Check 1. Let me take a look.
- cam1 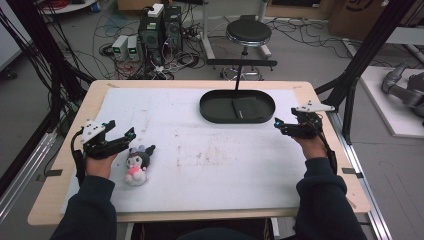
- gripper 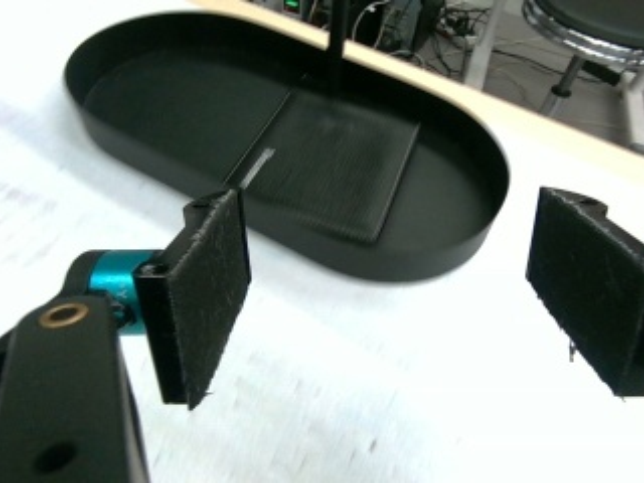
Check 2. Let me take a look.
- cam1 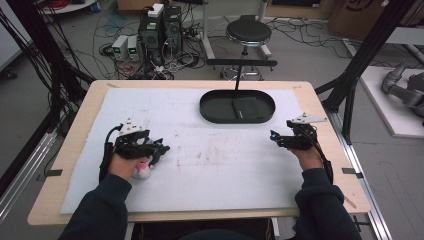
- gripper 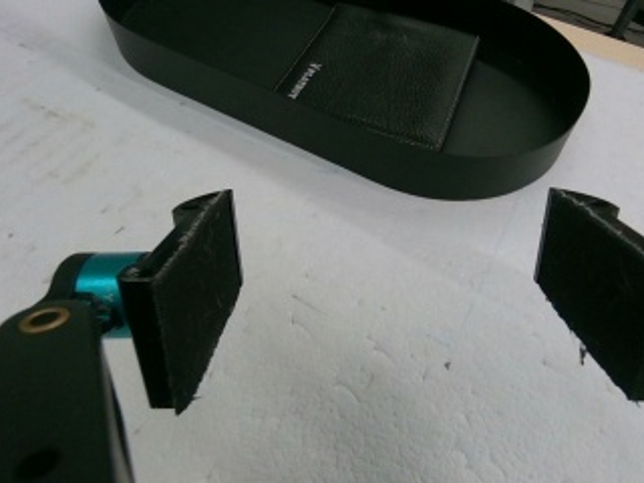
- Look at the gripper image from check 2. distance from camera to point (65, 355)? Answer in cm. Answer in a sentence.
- That's 6.3 centimetres.
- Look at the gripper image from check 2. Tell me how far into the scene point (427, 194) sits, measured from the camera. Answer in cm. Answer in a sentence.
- It's about 20.7 centimetres away.
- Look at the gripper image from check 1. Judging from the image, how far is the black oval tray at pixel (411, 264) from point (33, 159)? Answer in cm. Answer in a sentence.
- My estimate is 23.1 centimetres.
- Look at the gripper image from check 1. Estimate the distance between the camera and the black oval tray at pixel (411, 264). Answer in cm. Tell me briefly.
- Estimated at 22.2 centimetres.
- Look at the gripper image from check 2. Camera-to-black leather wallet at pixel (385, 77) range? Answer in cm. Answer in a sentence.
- I'd estimate 24.2 centimetres.
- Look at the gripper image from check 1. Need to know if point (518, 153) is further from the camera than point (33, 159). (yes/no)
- yes
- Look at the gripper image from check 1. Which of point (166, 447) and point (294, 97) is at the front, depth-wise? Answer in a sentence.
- I'd say point (166, 447).
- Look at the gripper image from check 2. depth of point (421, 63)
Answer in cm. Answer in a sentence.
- Point (421, 63) sits about 25.0 centimetres away.
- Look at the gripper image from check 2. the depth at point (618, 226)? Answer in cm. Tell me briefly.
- Depth: 8.6 centimetres.
